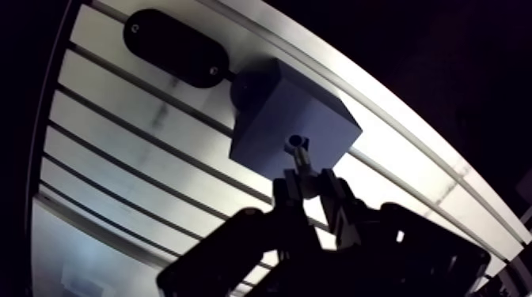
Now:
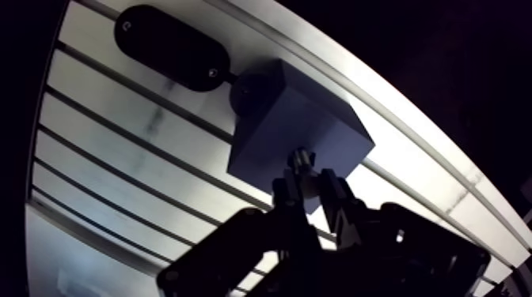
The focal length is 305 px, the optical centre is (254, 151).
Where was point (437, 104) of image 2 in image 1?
[423, 99]
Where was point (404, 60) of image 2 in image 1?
[391, 58]
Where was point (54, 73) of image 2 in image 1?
[65, 72]
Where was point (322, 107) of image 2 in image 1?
[313, 99]
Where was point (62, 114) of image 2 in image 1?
[71, 110]
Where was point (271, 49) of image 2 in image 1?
[268, 49]
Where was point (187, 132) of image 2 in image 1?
[190, 126]
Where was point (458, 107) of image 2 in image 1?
[444, 102]
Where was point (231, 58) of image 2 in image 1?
[230, 58]
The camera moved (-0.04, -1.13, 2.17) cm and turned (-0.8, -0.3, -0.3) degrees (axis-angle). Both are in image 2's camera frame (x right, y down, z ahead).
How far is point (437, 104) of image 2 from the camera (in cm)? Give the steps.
In image 1: (423, 99)
Lens distortion: too large to triangulate
Depth ~ 25.2 cm
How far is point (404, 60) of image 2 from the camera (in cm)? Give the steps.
In image 1: (391, 58)
Lens distortion: too large to triangulate
Depth ~ 23.4 cm
